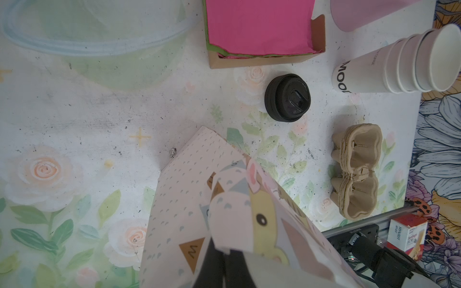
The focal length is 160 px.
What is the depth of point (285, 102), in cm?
30.9
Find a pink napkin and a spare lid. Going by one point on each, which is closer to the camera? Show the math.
Pink napkin: at (259, 27), depth ~ 26.9 cm
Spare lid: at (287, 98), depth ~ 31.0 cm
Comparison: 26.9 < 31.0
Answer: pink napkin
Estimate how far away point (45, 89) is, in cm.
22.9
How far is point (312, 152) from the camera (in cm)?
39.5
